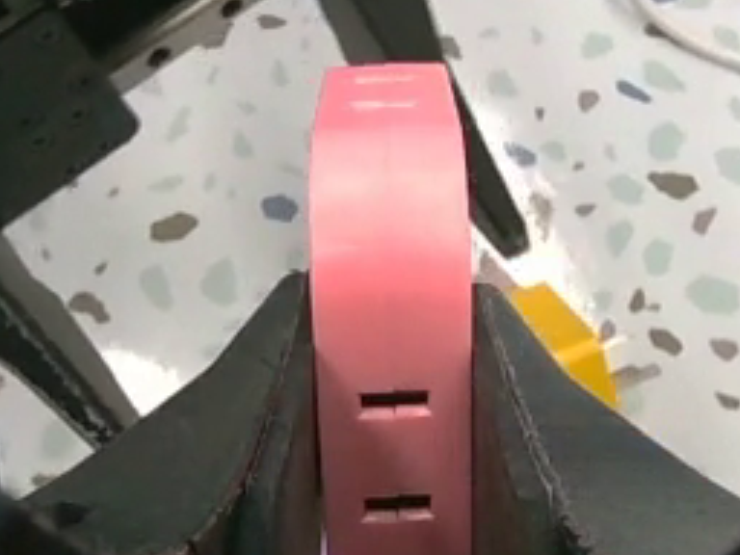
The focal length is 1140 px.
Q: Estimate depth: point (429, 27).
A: Approximately 21.2 cm.
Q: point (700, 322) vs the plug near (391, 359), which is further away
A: Point (700, 322) is further away.
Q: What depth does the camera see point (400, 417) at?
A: Roughly 11.8 cm from the viewpoint.
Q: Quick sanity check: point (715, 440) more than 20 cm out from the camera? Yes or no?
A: yes
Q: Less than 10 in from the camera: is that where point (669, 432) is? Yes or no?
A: no
